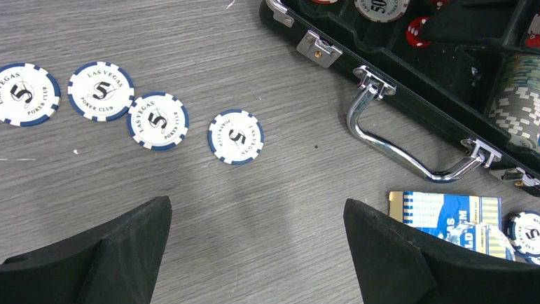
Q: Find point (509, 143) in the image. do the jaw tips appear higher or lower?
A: lower
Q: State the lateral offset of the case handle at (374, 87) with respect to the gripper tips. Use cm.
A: right: 8.3 cm
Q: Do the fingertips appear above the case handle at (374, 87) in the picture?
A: no
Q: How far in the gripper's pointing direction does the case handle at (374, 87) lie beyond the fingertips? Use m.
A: 0.100 m
